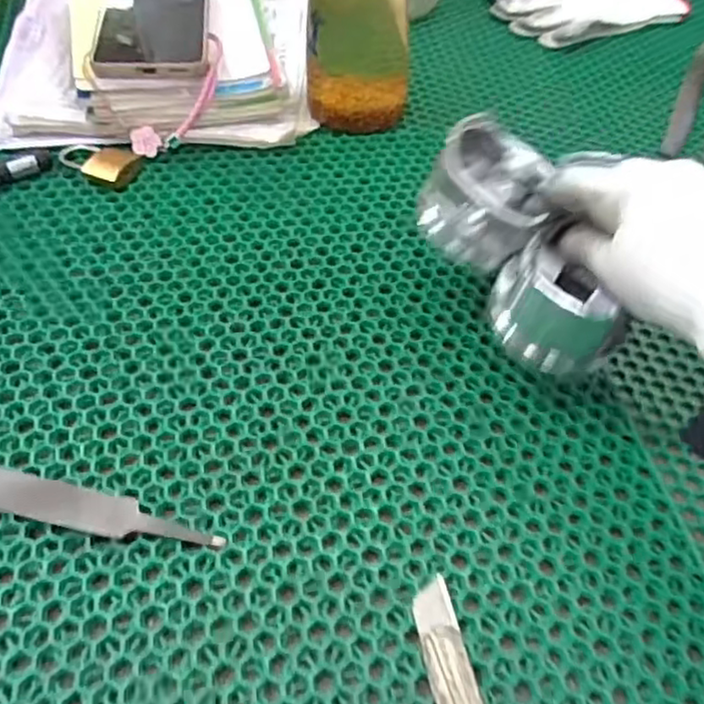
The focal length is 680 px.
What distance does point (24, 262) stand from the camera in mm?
444

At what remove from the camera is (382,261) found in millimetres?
453

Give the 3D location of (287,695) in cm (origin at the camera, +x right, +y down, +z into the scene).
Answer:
(-2.7, 14.3, 27.7)

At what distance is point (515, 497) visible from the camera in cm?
33.7

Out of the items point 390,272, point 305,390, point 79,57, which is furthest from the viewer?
point 79,57

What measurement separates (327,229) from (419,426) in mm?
172

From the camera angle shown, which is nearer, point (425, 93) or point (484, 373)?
point (484, 373)

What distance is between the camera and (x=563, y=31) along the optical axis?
0.650 metres

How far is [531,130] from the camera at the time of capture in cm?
56.3

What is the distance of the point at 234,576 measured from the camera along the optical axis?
12.24 inches

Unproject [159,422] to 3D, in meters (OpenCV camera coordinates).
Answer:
(-0.101, 0.038, 0.368)

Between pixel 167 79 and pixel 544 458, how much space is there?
372 millimetres

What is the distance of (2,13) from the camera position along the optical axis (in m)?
0.646

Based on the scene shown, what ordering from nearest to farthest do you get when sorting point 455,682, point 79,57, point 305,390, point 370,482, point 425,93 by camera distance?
point 455,682 < point 370,482 < point 305,390 < point 79,57 < point 425,93

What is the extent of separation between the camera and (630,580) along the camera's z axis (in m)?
0.307

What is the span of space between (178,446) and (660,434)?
261mm

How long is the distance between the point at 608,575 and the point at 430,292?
0.205m

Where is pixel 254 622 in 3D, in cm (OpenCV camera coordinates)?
(-4.3, 12.0, 29.7)

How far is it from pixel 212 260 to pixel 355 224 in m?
0.100

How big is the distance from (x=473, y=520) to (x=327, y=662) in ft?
0.317

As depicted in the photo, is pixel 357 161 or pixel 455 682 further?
pixel 357 161

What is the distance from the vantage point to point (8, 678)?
284 millimetres
